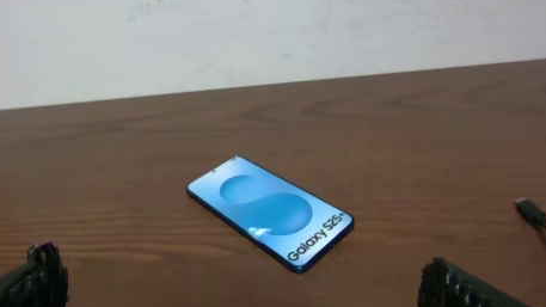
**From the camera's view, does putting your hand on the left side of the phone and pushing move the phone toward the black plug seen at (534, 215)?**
yes

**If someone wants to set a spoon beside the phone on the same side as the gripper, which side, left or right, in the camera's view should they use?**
left

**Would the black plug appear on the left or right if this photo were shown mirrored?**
left

